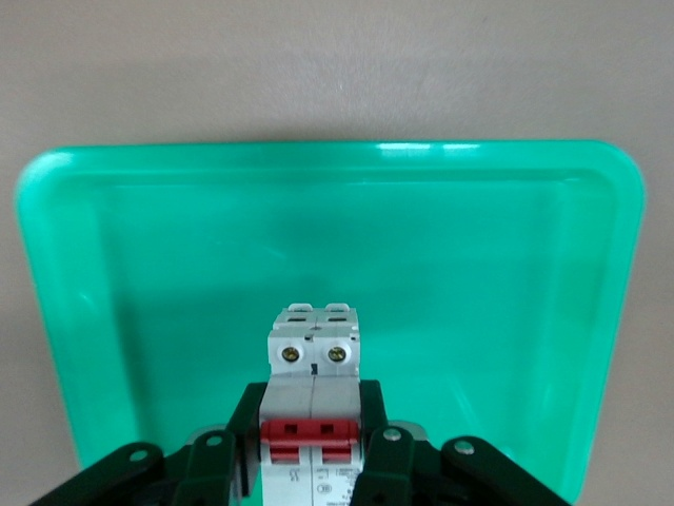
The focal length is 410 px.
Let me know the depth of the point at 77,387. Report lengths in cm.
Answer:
Looks like 24.4 cm.
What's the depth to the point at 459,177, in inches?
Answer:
It's roughly 9.4 in from the lens.
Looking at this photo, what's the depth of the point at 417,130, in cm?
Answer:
23.2 cm, roughly.
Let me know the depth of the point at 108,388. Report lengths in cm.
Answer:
It's roughly 26.1 cm from the lens.
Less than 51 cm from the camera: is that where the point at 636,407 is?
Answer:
yes
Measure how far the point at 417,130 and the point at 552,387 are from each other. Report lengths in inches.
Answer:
7.8 in or so.
